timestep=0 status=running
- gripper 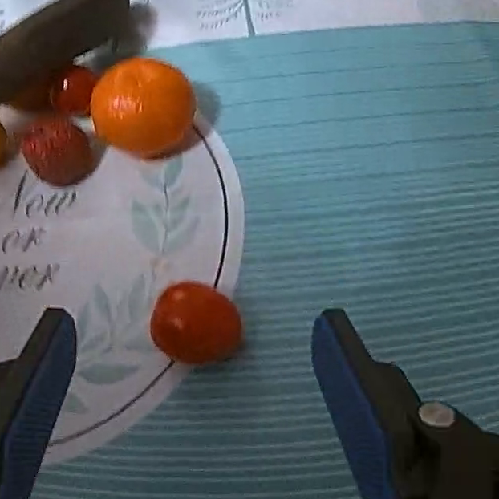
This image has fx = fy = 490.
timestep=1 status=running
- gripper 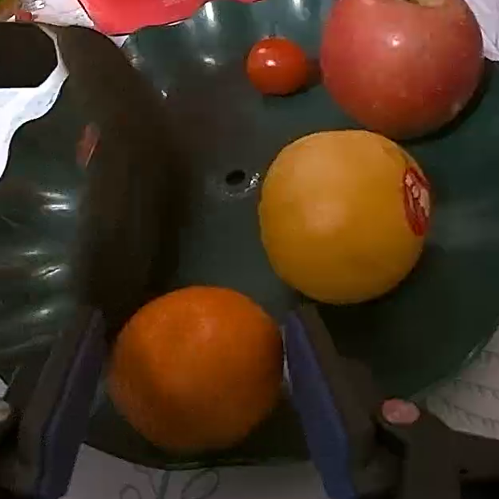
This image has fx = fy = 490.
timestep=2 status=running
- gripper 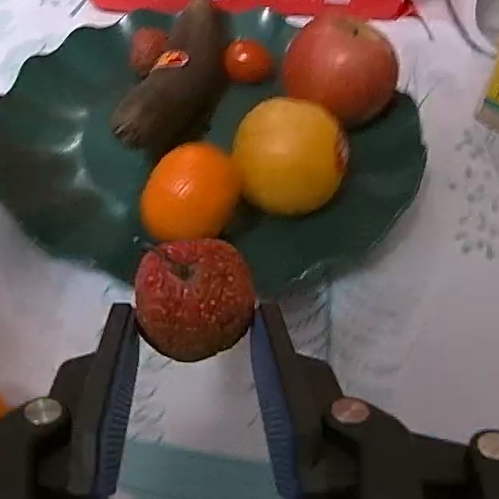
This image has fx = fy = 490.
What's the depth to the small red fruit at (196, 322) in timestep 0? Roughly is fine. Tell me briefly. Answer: I'd estimate 153 mm.
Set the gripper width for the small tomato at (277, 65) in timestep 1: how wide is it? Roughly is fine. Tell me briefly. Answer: 29 mm or so.
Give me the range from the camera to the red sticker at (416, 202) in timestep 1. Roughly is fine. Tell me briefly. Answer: 128 mm.
